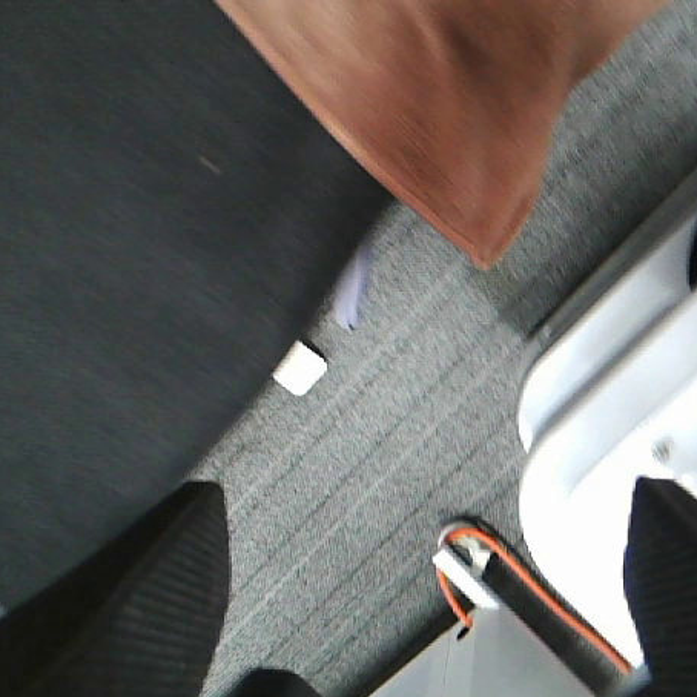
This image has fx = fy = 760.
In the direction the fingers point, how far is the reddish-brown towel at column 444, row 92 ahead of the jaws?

5.3 inches.

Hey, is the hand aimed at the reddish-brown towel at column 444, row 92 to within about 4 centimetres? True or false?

False.

